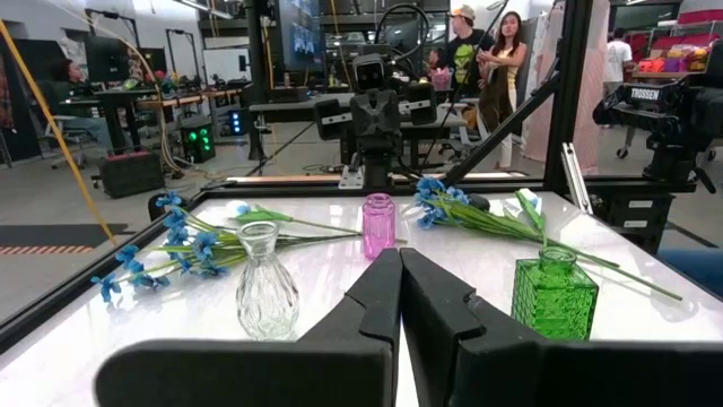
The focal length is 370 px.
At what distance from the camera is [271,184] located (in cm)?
80.6

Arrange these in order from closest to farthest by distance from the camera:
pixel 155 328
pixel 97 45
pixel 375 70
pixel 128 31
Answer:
pixel 155 328 → pixel 375 70 → pixel 97 45 → pixel 128 31

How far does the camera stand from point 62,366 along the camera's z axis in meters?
0.327

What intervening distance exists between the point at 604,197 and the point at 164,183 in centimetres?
392.1

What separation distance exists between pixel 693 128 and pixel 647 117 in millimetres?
82

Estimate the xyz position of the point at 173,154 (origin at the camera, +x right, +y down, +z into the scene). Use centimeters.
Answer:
(-228.3, -63.1, 435.2)

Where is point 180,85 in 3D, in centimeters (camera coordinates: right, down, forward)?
(-228.7, -151.0, 451.3)

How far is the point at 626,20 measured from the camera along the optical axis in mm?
4794

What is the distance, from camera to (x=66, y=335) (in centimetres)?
36.8

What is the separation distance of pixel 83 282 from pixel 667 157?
1.004m

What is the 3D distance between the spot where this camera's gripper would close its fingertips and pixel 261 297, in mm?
239

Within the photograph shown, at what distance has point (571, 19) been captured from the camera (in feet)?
2.099

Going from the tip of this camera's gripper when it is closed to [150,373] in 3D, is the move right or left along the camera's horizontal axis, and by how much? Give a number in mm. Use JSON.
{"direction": "left", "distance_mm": 31}

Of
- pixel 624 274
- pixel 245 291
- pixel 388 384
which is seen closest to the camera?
pixel 388 384

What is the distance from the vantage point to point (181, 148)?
450.5cm

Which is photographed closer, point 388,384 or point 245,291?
point 388,384

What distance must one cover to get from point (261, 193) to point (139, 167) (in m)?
3.423

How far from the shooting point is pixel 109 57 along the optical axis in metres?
3.508

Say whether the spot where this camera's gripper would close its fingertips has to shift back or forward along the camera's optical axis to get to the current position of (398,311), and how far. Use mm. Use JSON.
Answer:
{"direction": "back", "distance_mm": 36}

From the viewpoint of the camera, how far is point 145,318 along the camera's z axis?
391 millimetres

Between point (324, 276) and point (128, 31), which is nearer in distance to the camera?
point (324, 276)

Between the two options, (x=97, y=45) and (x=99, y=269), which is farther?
(x=97, y=45)

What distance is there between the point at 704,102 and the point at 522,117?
0.311m

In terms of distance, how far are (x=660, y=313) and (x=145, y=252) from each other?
0.649 m

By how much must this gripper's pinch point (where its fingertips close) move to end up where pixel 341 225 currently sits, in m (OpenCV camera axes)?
(-0.048, 0.012, 0.509)

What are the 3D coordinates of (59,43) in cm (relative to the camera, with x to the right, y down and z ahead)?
(-364.9, -195.5, 433.4)

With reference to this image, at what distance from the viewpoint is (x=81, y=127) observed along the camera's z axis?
3777 millimetres
